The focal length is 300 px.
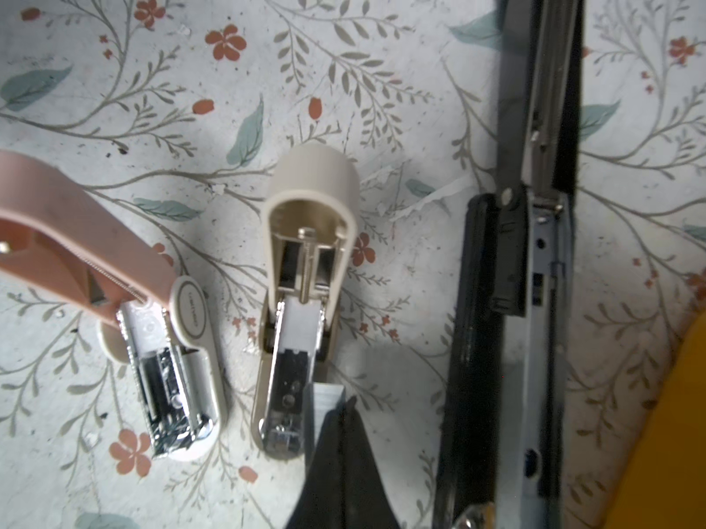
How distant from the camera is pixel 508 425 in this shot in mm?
108

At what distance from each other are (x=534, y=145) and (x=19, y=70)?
21.4 cm

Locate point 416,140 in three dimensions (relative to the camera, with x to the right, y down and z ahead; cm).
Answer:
(2.9, -5.3, 13.5)

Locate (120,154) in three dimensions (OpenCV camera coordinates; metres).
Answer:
(-0.100, -0.045, 0.125)

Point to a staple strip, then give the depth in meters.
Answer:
[327,399], 0.090 meters

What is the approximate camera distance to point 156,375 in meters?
0.108

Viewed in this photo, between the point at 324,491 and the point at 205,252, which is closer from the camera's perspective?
the point at 324,491

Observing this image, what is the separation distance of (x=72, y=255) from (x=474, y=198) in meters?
0.146

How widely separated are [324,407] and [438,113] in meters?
0.124

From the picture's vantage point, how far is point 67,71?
0.124 metres

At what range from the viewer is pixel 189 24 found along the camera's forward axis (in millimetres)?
128

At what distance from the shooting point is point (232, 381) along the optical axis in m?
0.126

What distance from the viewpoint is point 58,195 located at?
65 millimetres

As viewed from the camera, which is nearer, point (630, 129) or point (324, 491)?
point (324, 491)

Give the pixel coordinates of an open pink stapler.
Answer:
(51, 238)

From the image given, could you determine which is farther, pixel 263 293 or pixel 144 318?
pixel 263 293

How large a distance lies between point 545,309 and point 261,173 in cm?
12.2

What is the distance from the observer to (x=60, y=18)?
0.124 metres

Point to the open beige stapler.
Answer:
(308,256)

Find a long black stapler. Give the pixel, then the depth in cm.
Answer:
(532, 274), 10.6 cm

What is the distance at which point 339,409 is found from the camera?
90 millimetres
